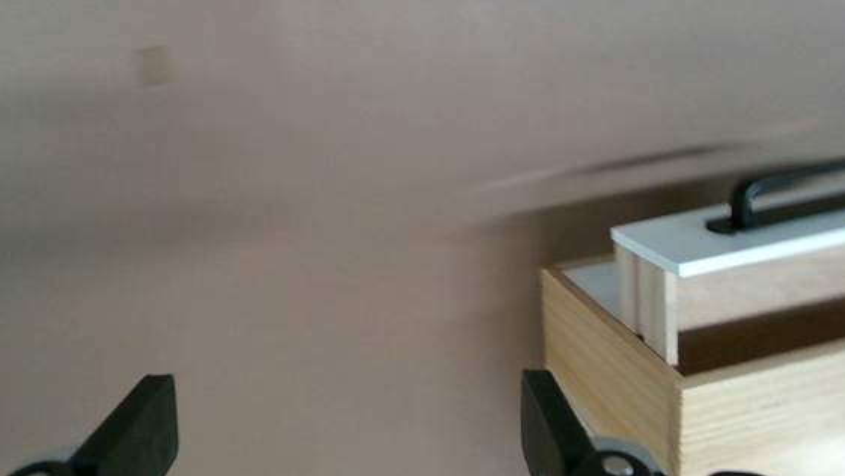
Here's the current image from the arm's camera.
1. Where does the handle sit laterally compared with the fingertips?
That's 10.0 in to the right.
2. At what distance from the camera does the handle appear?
15.7 in.
